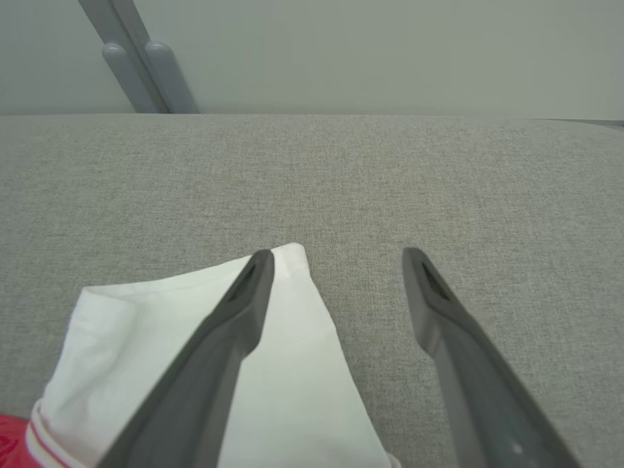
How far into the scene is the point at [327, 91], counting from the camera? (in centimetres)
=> about 56.7 centimetres
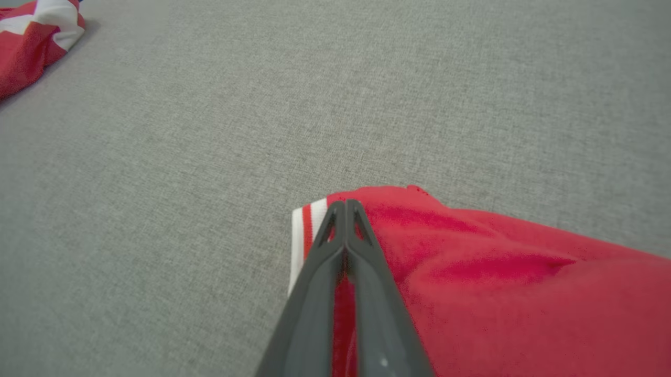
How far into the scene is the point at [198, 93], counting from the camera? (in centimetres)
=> about 18.4 centimetres
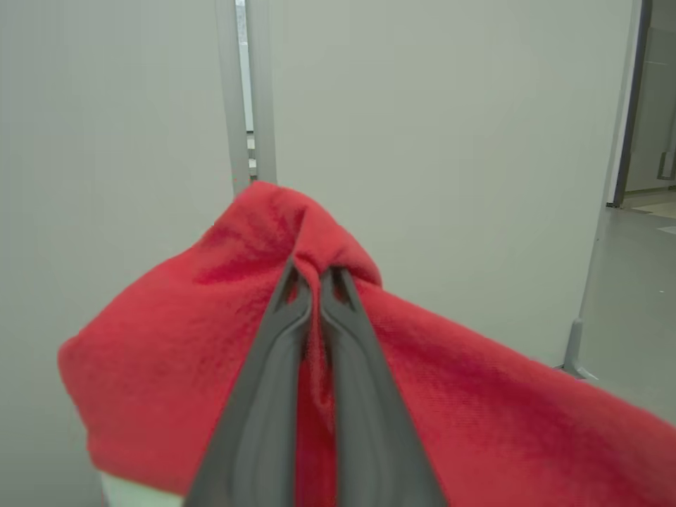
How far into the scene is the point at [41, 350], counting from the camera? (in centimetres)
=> about 53.3 centimetres
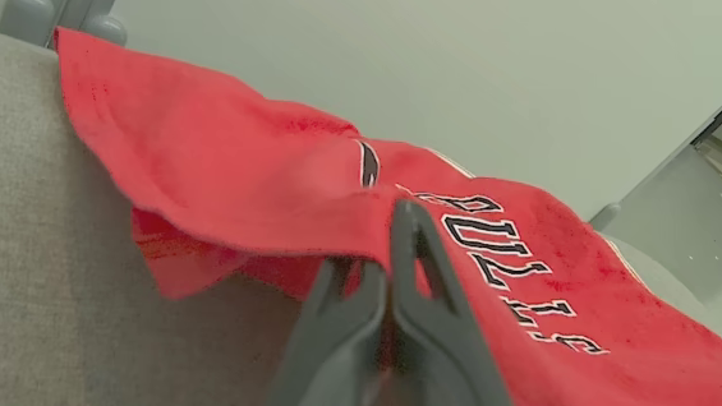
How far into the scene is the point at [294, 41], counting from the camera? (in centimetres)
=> about 68.3 centimetres
